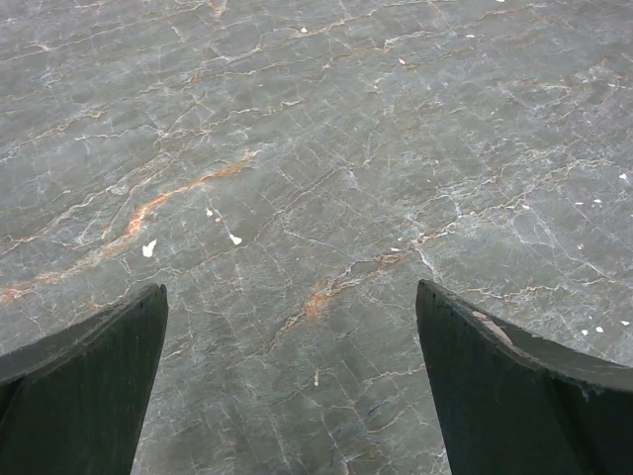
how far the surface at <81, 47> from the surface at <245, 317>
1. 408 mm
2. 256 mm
2

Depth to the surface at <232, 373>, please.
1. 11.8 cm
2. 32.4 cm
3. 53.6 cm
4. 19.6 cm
4

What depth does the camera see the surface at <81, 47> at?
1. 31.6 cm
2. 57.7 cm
1

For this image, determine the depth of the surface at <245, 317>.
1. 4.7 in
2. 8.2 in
2

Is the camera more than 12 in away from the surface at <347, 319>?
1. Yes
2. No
2

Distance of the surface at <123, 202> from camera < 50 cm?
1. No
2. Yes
2

